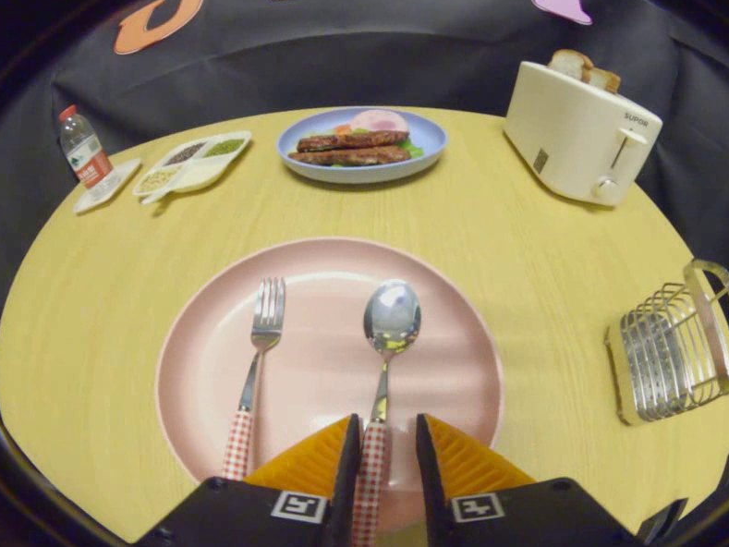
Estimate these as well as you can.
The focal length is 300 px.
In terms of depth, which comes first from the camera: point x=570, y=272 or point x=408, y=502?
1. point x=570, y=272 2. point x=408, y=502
2.
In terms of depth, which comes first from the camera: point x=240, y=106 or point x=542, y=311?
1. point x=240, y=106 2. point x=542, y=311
2.
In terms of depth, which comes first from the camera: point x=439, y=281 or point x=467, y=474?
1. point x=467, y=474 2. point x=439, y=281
1.
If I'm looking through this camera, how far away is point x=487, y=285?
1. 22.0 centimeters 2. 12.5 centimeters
1.
